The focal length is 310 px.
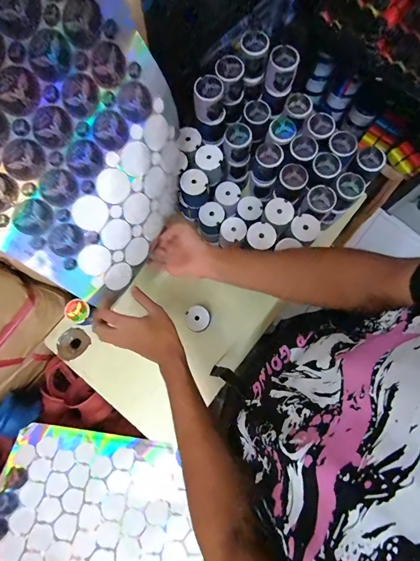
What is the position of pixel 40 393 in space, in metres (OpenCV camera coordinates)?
(-0.436, 0.291, 0.811)

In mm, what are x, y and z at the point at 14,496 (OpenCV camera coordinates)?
(-412, 454, 664)

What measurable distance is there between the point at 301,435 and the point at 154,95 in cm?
46.6

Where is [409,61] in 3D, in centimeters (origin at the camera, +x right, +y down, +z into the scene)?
(67.2, -73.7, 106.1)

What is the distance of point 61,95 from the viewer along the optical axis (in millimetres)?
372

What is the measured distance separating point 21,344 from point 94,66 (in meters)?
0.582

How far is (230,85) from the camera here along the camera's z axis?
605 mm

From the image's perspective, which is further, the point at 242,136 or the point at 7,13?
the point at 242,136

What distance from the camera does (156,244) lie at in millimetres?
586

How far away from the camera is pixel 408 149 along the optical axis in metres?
1.370

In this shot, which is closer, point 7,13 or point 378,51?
point 7,13

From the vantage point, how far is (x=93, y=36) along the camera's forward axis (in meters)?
0.361

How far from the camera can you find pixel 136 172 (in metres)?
0.471

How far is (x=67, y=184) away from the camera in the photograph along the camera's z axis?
0.425m

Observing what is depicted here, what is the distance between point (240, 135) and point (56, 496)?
84.8cm

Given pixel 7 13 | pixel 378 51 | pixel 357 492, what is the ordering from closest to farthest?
1. pixel 357 492
2. pixel 7 13
3. pixel 378 51

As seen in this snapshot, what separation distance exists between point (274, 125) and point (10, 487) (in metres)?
0.945

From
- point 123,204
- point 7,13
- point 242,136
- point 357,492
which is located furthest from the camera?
point 242,136

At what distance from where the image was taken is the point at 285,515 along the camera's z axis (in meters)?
0.272

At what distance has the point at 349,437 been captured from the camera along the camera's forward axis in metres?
0.258

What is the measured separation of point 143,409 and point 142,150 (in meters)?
0.561

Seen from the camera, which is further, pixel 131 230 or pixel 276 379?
pixel 131 230

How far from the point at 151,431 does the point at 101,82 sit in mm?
668
